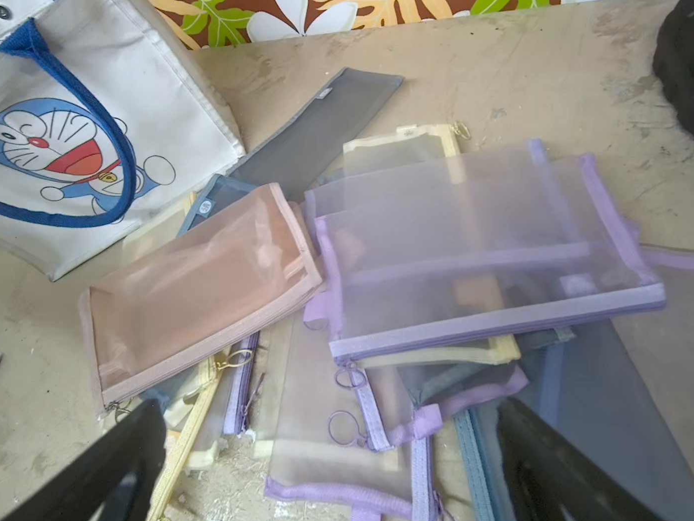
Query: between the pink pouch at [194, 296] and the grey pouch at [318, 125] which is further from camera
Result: The grey pouch.
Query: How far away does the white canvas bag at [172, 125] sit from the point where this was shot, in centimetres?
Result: Approximately 39.9 cm.
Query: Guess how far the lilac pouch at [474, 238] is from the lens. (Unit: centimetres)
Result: Approximately 26.2 cm.
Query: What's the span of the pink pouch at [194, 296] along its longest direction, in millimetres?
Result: Approximately 220 mm.
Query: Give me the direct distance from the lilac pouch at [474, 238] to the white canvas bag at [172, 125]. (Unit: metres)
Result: Approximately 0.350 m.
